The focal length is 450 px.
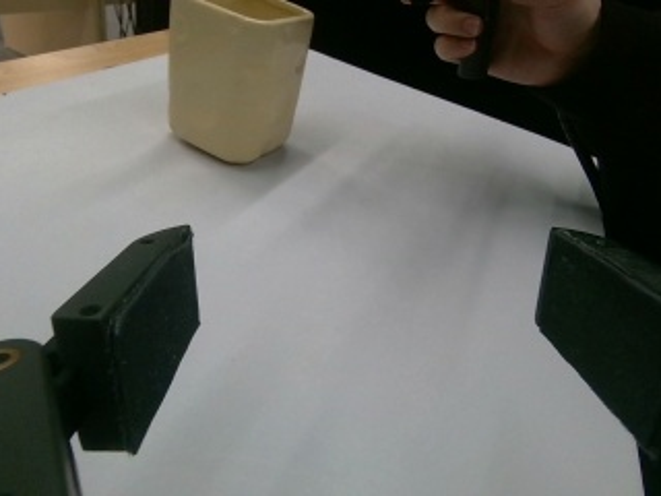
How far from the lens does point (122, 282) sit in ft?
0.246

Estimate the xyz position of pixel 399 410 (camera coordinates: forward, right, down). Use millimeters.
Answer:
(222, 34, 80)

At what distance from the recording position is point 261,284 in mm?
265

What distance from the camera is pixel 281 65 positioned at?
321 millimetres

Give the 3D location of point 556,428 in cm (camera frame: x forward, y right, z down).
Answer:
(23.5, 11.8, 9.5)

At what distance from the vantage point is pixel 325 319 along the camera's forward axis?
0.256m

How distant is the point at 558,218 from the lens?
0.417 meters

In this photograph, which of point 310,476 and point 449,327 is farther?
point 449,327

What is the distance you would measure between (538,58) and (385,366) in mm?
277

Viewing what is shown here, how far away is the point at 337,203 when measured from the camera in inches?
13.81

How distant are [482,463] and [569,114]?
0.310 m

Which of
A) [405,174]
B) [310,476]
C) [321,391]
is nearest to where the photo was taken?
[310,476]

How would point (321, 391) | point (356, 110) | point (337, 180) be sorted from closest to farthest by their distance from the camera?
point (321, 391) < point (337, 180) < point (356, 110)

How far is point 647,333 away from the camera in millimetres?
71

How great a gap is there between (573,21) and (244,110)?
247 millimetres

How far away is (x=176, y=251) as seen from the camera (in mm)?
90

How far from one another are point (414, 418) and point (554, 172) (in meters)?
0.382

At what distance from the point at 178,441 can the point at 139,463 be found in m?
0.017

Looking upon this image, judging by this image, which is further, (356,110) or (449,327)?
(356,110)

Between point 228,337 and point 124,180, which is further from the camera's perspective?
point 124,180

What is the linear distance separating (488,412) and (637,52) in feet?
0.989

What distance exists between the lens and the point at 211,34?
0.297 m

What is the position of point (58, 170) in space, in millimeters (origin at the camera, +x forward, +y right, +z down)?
(301, -187, -53)
